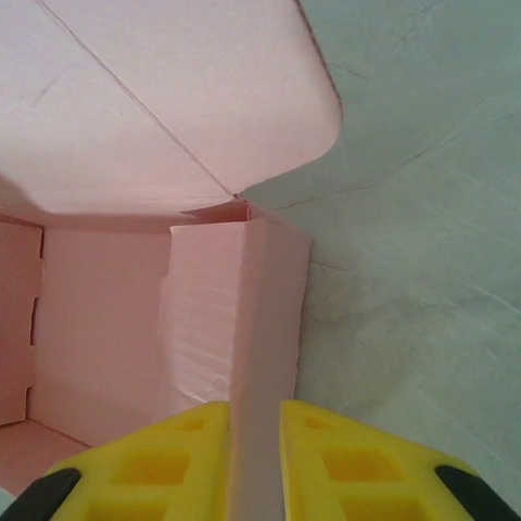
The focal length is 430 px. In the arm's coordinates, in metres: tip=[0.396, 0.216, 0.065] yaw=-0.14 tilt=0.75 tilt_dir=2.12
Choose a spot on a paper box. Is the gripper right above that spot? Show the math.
Paper box: at (128, 295)
Going straight down, the gripper lands at: (335, 383)
Offset right in the picture ≈ -0.092 m
Offset up in the picture ≈ 0.029 m
Picture right, in the arm's axes = (cos(yaw), sin(yaw)) = (cos(-0.14), sin(-0.14)) = (0.990, -0.140)
Picture up, in the arm's axes = (-sin(yaw), cos(yaw)) = (0.140, 0.990)
Move = offset right × picture right + offset up × picture up = -0.092 × (0.990, -0.140) + 0.029 × (0.140, 0.990) = (-0.087, 0.042) m
Target = tip + move = (0.396, 0.216) + (-0.087, 0.042) = (0.309, 0.258) m
Distance to move = √((-0.087)² + 0.042²) = 0.097 m
Lined up (within 0.02 m)? 0.097 ≥ 0.02, so no
